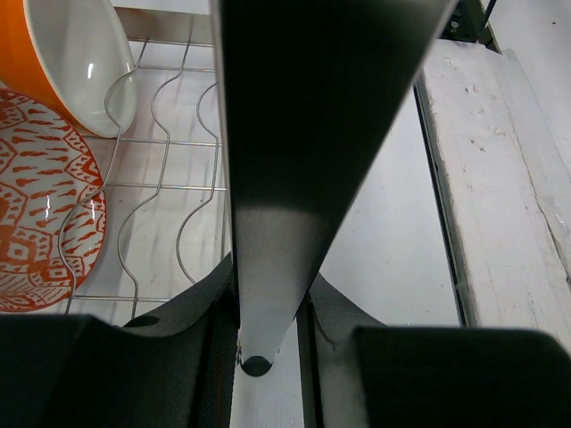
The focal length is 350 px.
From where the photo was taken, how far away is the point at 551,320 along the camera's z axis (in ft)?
0.915

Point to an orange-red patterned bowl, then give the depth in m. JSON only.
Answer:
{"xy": [36, 205], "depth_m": 0.235}

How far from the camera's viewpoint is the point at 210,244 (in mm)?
284

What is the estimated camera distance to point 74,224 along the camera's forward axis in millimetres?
241

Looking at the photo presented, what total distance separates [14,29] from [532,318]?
1.316 ft

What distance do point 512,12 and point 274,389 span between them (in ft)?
1.968

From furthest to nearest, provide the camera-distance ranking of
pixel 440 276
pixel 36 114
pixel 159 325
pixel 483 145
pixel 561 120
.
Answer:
pixel 561 120
pixel 483 145
pixel 440 276
pixel 36 114
pixel 159 325

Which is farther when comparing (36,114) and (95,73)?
(95,73)

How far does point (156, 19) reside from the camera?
0.367 meters

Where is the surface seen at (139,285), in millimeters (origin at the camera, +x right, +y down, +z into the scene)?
(-109, 53, 263)

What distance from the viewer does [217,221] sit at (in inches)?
11.60

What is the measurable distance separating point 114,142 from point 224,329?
28.3 centimetres

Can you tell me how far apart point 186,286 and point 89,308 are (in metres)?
0.069

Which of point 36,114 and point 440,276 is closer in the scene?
point 36,114

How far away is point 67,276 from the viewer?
22.0cm

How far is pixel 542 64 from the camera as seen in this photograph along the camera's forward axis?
0.453 m

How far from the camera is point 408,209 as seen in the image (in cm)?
32.0

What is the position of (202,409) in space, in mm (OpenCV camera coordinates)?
(-17, 41, 73)
